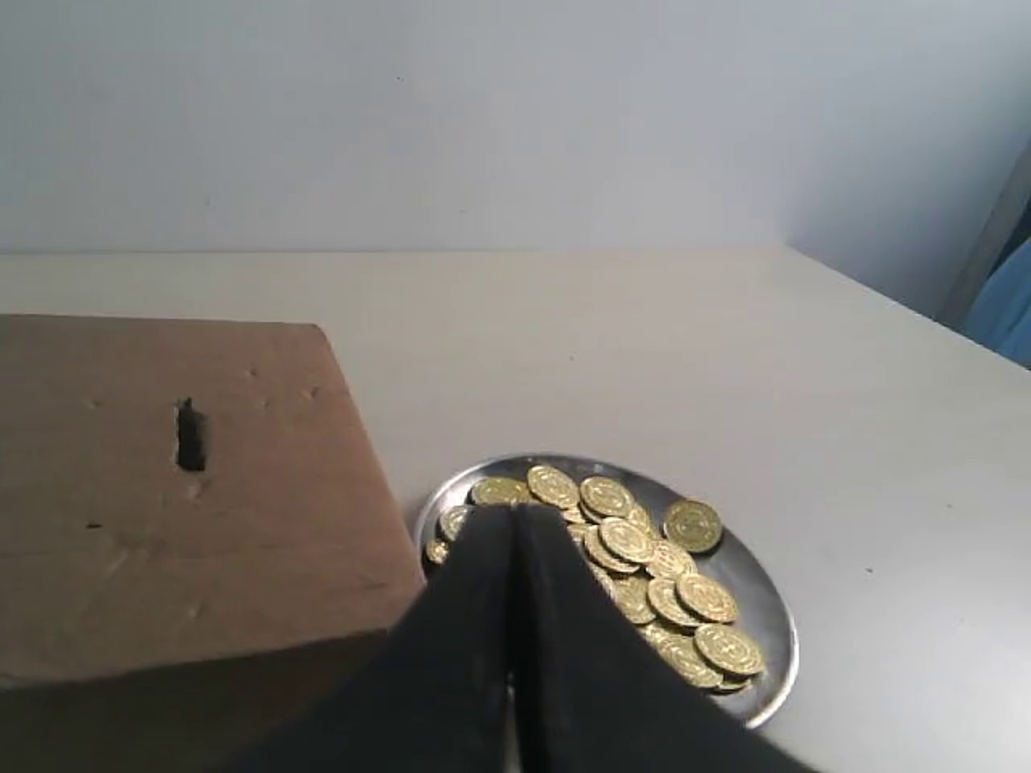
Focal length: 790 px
Query: Would the test x > width / 2 evaluate to true for the gold coin near (693, 524)?
Result: yes
Query: In the picture, is moving to the plate near (732, 564) from the centre a move towards or away from the right edge?
Result: towards
Query: In a selfie-style mirrored version of this photo, is the plate near (732, 564) on the left side?
Result: yes
